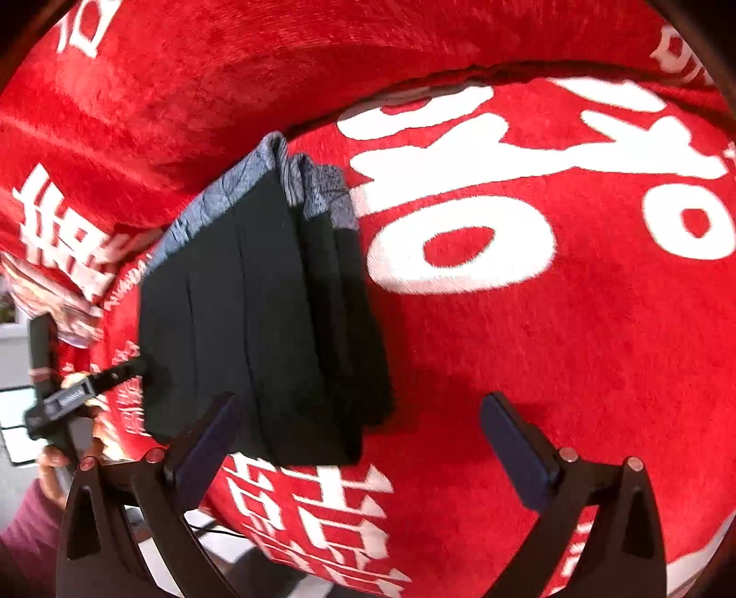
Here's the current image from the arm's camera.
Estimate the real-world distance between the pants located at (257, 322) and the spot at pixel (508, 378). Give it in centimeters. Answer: approx 14.0 centimeters
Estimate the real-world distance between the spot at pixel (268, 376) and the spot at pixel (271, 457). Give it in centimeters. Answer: approx 4.8 centimeters
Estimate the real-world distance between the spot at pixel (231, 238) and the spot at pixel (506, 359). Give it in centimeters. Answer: approx 17.4 centimeters
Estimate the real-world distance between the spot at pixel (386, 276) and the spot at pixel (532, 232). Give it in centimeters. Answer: approx 9.6 centimeters
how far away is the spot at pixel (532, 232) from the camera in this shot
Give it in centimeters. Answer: I'd say 13.7 centimeters.
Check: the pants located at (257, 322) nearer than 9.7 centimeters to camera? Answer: No.
